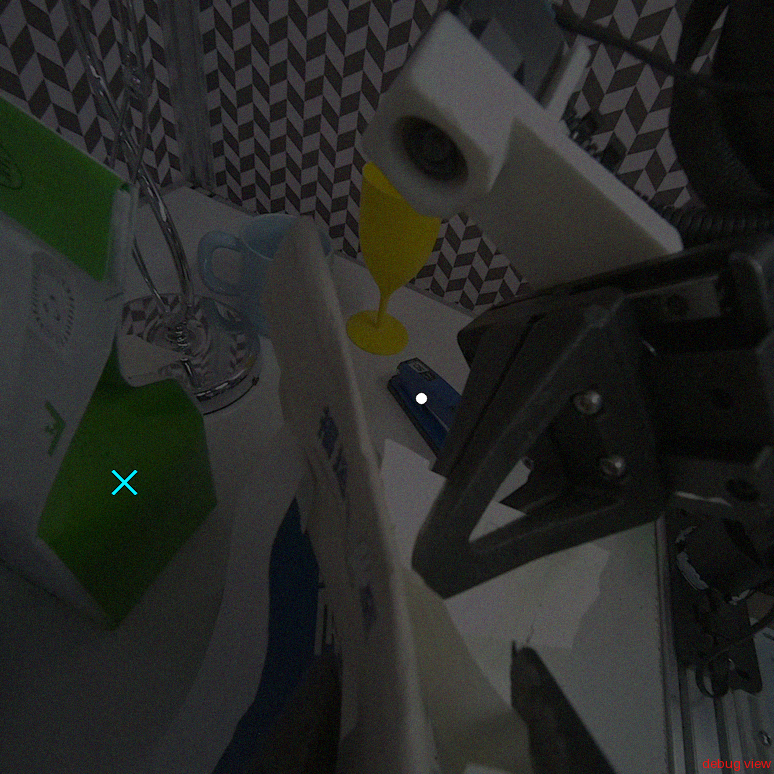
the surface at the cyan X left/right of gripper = left
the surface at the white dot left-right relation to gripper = right
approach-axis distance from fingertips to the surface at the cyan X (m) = 0.127
